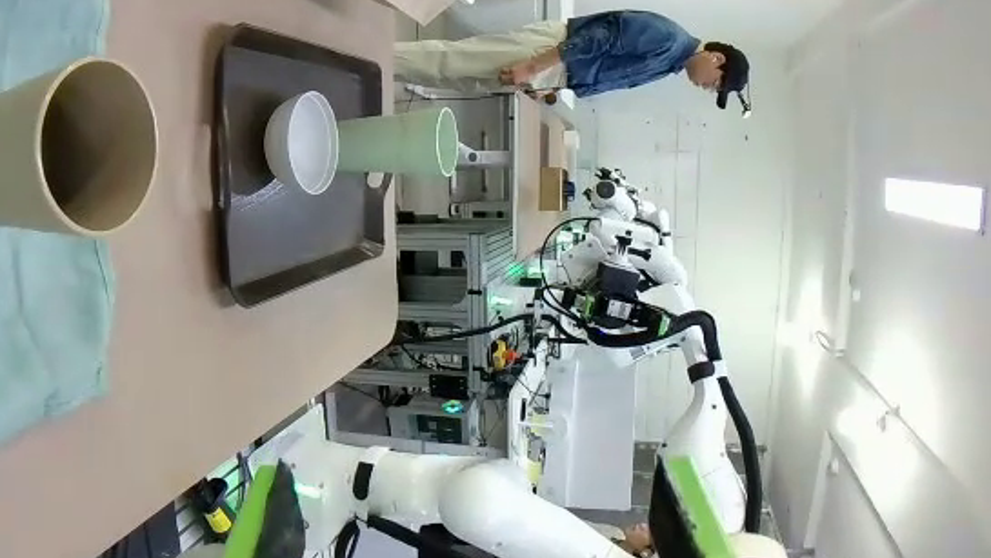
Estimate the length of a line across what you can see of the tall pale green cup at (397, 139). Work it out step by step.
Actual size ≈ 7.5 cm
Opposite edges: (396, 173), (399, 113)
Size in the image = √((399 − 396)² + (173 − 113)²) = 60 px
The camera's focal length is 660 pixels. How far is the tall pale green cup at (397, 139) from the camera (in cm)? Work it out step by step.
Distance from the camera = focal length × actual size / size in the image = 660 × 7.5 / 60 = 82.5 cm
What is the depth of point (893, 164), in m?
3.189
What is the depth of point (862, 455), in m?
3.355
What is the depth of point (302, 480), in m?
0.938
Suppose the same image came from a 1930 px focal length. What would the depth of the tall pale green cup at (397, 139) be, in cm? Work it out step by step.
Distance from the camera = focal length × actual size / size in the image = 1930 × 7.5 / 60 = 241.2 cm
